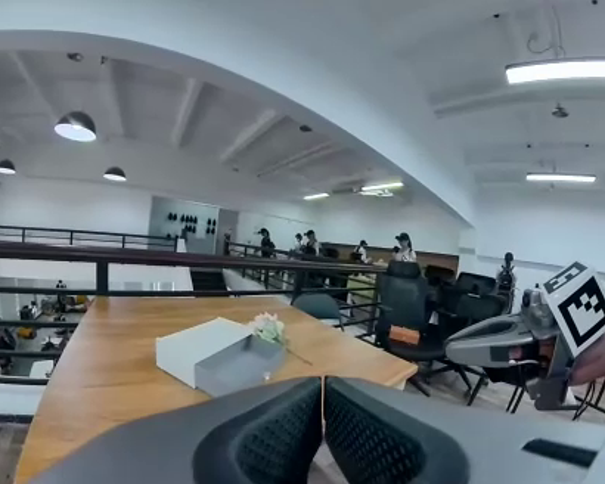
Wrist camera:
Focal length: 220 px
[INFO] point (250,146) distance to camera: 5.77 meters
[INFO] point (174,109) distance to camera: 4.14 meters
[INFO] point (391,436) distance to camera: 0.05 meters
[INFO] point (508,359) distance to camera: 0.16 meters
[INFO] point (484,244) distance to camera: 4.38 meters
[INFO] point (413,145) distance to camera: 2.77 meters
